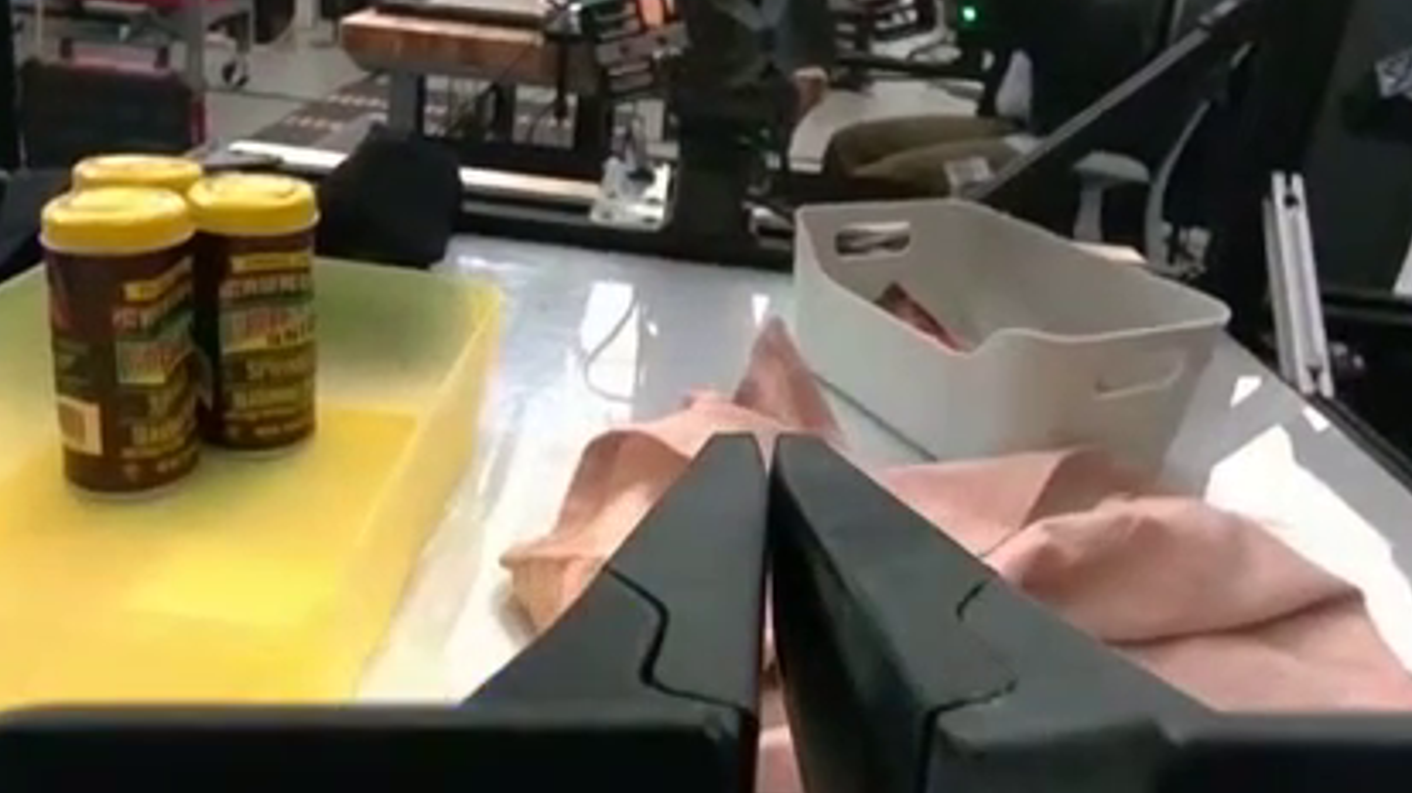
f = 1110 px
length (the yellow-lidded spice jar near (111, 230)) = 11.4cm
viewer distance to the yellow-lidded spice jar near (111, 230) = 38.3cm
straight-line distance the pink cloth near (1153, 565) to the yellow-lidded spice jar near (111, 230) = 39.2cm
